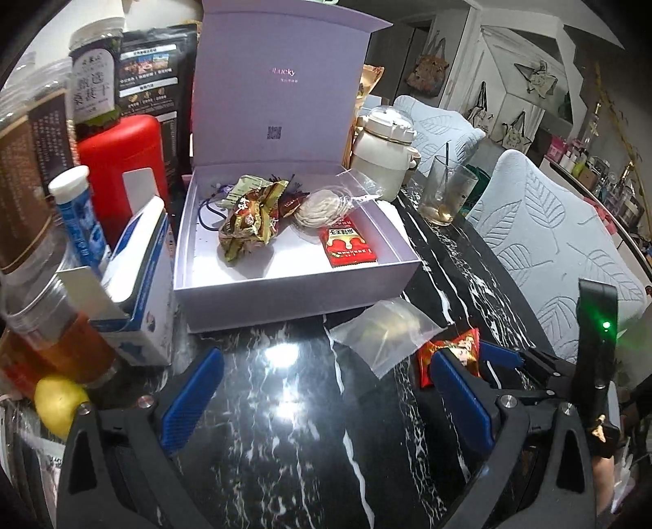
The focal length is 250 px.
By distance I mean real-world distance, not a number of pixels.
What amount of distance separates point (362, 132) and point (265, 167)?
158mm

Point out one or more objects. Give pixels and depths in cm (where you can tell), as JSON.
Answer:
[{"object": "open lilac cardboard gift box", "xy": [294, 285], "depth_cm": 19.3}, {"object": "flat red sachet", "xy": [346, 246], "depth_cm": 29.8}, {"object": "clear-wrapped pale round biscuit", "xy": [322, 206]}]

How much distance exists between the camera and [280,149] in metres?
0.314

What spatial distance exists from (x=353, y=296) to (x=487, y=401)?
17.3cm

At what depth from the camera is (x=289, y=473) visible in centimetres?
13.5

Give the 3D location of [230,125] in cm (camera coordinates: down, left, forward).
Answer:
(-19.5, 12.3, 26.5)

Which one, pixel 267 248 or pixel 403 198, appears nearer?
pixel 267 248

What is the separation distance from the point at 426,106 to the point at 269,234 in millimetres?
812

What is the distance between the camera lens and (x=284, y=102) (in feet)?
0.876

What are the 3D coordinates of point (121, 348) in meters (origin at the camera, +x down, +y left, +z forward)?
(0.054, 0.151, 0.134)

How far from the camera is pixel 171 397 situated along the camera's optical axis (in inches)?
2.67

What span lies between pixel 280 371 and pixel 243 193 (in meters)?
0.200

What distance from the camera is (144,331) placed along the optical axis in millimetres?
132

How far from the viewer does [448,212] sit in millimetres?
391

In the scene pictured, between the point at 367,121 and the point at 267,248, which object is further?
the point at 367,121

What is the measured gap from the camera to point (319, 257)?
0.286 metres

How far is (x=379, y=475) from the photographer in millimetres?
142

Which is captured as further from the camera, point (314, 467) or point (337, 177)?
point (337, 177)
